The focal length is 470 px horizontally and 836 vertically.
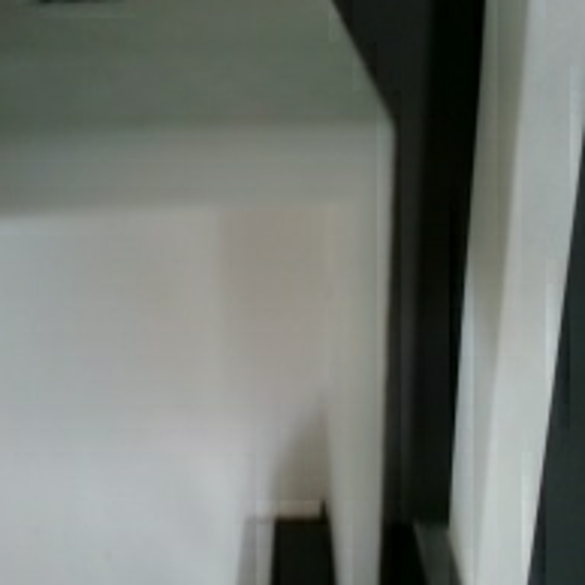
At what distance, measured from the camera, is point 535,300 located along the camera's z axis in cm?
15.0

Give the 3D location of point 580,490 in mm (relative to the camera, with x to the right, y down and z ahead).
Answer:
(126, 49, 204)

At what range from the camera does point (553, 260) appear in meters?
0.15

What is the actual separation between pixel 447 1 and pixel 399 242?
0.05m

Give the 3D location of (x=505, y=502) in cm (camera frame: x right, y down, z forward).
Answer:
(7.7, 4.3, 17.0)

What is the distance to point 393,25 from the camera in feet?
0.52

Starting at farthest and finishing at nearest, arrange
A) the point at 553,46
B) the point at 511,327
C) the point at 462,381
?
the point at 462,381 → the point at 511,327 → the point at 553,46

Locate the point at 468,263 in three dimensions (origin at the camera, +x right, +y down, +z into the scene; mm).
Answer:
(66, -6, 176)

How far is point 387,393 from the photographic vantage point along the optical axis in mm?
189

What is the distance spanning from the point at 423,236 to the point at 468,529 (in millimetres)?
68

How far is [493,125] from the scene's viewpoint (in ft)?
0.50

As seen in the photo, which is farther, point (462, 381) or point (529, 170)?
point (462, 381)

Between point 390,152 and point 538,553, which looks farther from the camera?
point 538,553

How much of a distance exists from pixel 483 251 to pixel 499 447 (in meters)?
0.04

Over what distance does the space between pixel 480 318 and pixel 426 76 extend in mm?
51

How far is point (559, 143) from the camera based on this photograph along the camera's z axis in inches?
5.42

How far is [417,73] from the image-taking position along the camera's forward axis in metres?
0.16

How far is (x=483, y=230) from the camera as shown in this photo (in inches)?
6.34

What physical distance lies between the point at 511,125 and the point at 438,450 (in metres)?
0.09

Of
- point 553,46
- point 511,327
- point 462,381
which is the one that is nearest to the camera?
point 553,46

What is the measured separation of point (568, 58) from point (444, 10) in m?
0.04

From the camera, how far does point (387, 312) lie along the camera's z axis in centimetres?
17.9
